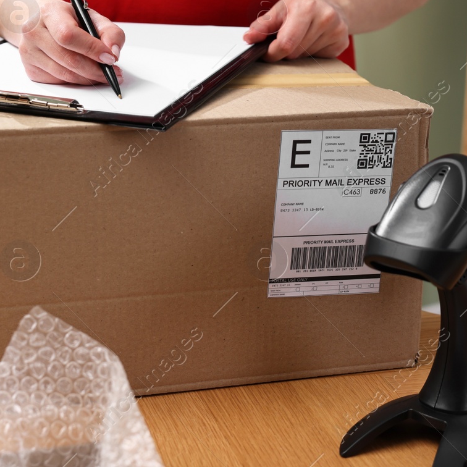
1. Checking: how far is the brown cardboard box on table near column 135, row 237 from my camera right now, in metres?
It's roughly 1.021 m from the lens.
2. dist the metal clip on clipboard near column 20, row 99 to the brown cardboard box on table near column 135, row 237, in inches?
Straight line: 5.6 in.
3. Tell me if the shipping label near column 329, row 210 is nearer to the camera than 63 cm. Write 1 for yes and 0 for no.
0
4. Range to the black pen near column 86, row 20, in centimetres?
It's roughly 109.3 cm from the lens.
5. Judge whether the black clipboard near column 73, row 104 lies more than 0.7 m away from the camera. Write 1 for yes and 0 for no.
1
